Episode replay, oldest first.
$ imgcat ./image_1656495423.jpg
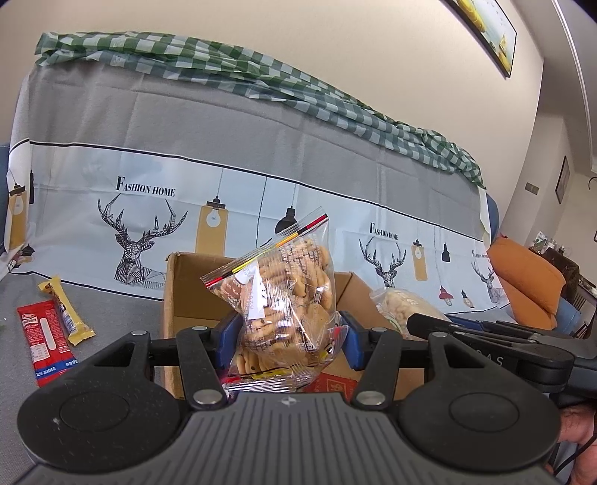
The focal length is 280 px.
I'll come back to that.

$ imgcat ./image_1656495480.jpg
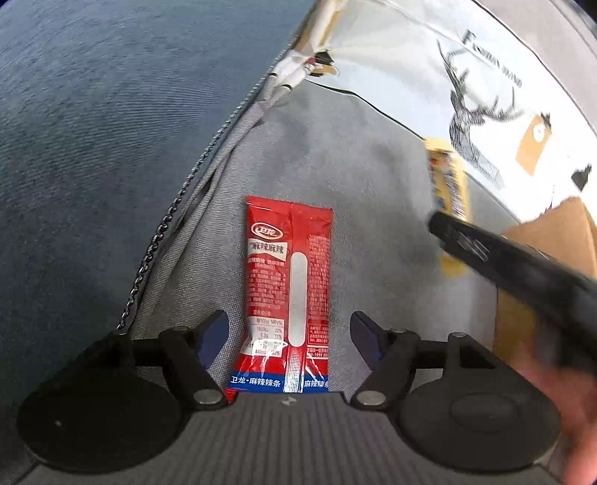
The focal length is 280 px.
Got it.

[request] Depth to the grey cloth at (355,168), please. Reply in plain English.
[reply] Roughly 23.6 centimeters.
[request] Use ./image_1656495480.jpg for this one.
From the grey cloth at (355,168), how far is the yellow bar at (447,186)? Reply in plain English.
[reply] About 8.4 centimeters apart.
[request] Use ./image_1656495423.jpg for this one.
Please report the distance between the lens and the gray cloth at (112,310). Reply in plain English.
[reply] About 34.3 centimeters from the camera.
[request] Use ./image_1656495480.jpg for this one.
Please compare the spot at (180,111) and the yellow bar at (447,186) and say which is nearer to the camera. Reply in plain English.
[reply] Pretty sure it's the spot at (180,111).
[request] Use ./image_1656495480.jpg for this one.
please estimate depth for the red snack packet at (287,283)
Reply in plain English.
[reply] That's 17.3 centimeters.
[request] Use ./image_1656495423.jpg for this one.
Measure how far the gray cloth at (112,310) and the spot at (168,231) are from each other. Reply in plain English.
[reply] That's roughly 21.1 centimeters.
